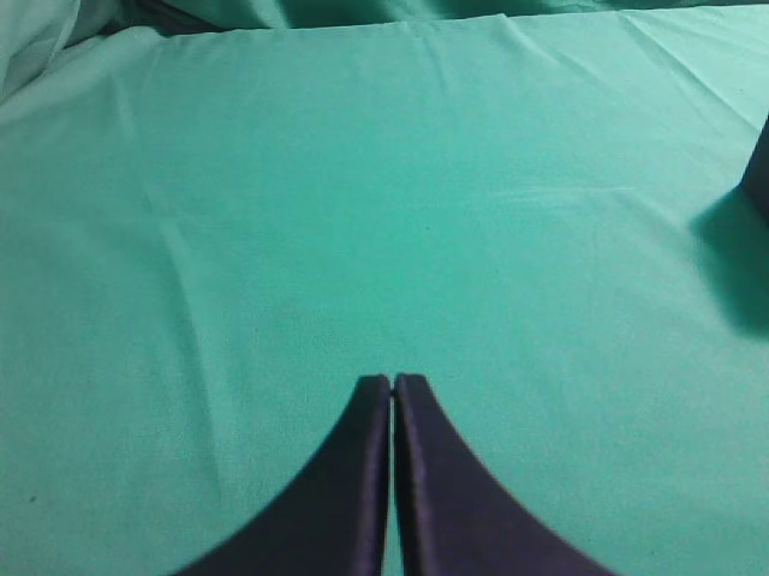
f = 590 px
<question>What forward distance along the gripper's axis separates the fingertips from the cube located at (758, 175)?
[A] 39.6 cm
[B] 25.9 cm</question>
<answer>[B] 25.9 cm</answer>
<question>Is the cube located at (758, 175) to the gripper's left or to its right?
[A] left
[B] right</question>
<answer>[B] right</answer>
